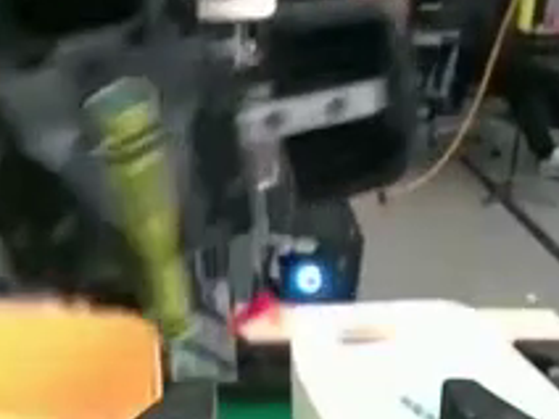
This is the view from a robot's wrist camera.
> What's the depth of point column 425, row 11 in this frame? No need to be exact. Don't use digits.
Four hundred two centimetres
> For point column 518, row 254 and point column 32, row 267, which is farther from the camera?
Point column 518, row 254
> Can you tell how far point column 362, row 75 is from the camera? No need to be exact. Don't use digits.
Twenty-seven centimetres
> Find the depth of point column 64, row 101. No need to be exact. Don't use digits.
Twenty-three centimetres
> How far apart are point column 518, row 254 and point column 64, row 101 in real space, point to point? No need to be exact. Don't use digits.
Three hundred thirty-five centimetres
